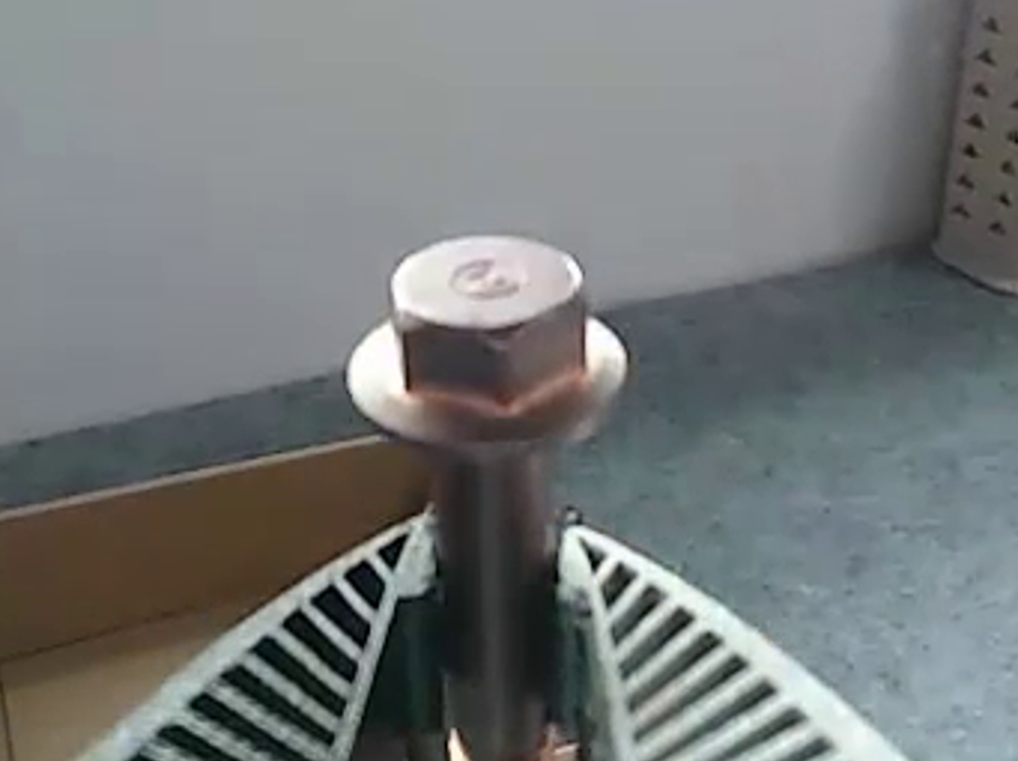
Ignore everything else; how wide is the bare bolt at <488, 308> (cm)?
approx. 1.5 cm
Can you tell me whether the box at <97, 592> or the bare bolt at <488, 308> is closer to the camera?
the bare bolt
